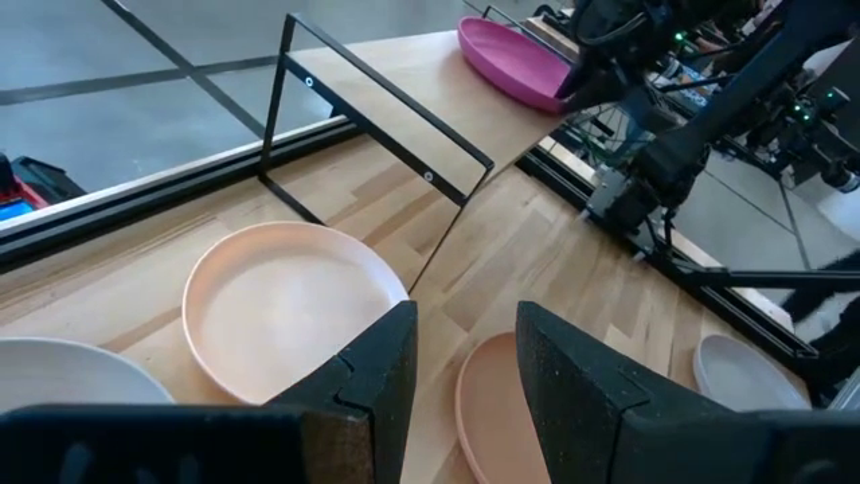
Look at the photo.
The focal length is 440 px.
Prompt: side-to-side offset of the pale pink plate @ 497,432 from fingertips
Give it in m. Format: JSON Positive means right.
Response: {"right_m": 0.046}

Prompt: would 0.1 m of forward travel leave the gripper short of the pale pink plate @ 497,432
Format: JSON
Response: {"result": true}

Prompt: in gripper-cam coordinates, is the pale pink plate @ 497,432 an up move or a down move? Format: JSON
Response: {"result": "down"}

